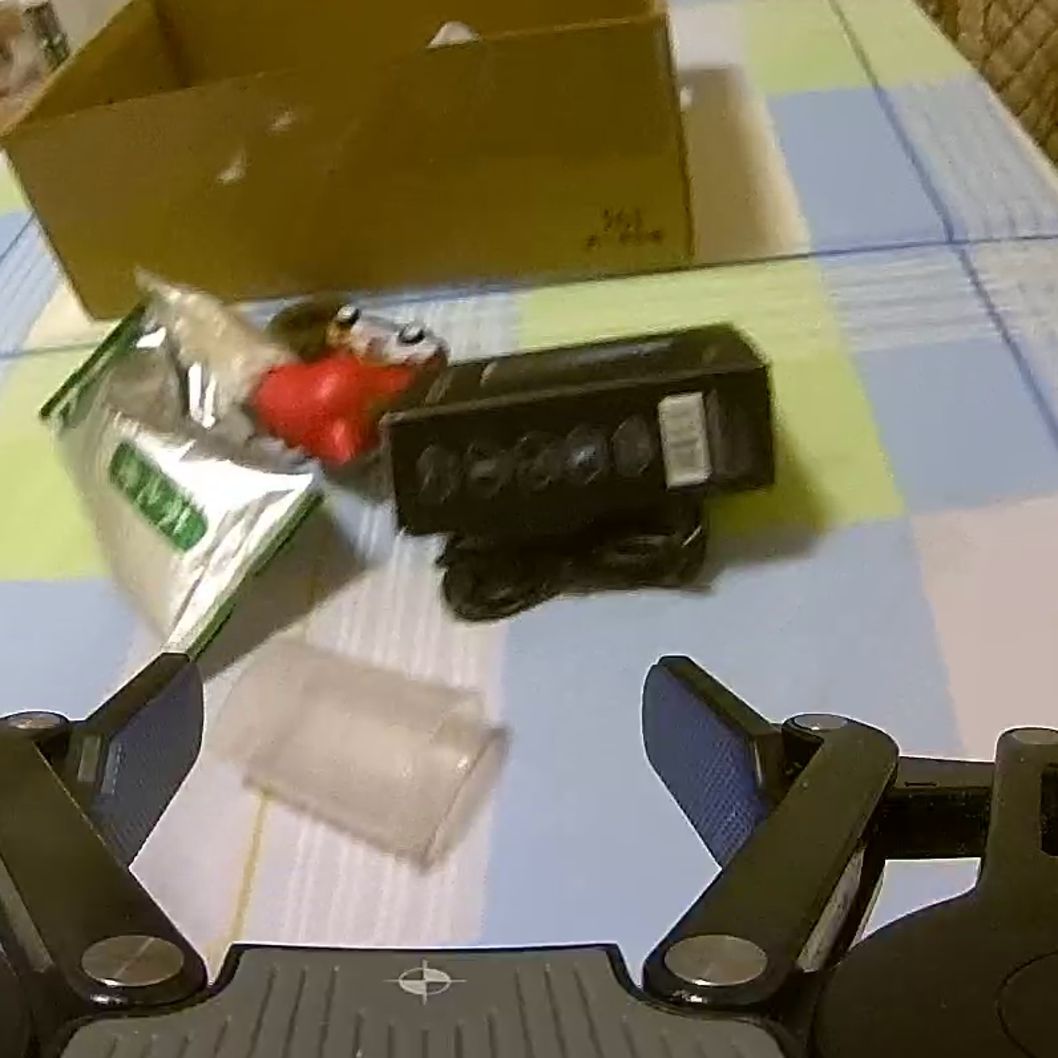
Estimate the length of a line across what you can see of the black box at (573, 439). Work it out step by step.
Actual size ≈ 12.3 cm
Endpoints: (392, 466), (772, 410)
Apparent size = √((772 - 392)² + (466 - 410)²) = 384 px
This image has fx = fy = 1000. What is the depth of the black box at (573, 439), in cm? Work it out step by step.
Distance = focal length × actual size / apparent size = 1000 × 12.3 / 384 = 32.0 cm
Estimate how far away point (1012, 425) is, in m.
0.34
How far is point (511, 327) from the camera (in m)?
0.46
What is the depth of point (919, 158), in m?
0.48
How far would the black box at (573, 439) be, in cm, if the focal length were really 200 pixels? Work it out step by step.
Distance = focal length × actual size / apparent size = 200 × 12.3 / 384 = 6.4 cm
